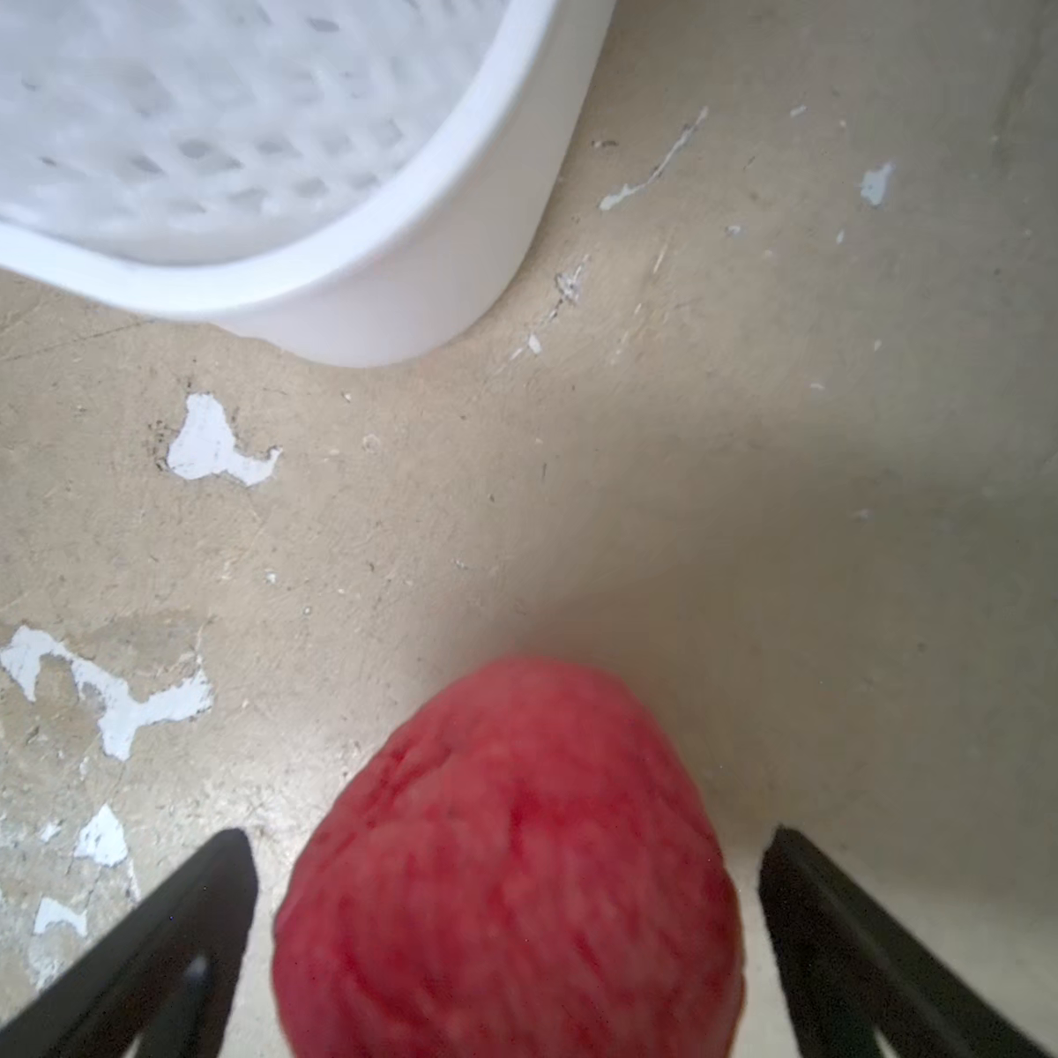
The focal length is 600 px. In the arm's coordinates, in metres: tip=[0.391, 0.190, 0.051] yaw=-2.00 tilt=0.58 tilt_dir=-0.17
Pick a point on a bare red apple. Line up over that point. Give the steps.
Bare red apple: at (513, 897)
Where the gripper would land: (507, 866)
Offset right in the image ≈ 0.005 m
Offset up in the image ≈ 0.008 m, after correcting for the viewing angle (in raw pixels, the point is below the landing spot)
Image right, in the arm's axes = (cos(yaw), sin(yaw)) = (cos(-2.00), sin(-2.00)) = (-0.416, -0.909)
Image up, in the arm's axes = (-sin(yaw), cos(yaw)) = (0.909, -0.416)
Move = offset right × image right + offset up × image up = 0.005 × (-0.416, -0.909) + 0.008 × (0.909, -0.416) = (0.005, -0.008) m
New position = tip + move = (0.391, 0.190) + (0.005, -0.008) = (0.396, 0.182) m
Distance to move = √(0.005² + (-0.008)²) = 0.009 m
Lined up before the move (within 0.02 m)? 0.009 < 0.02, so yes
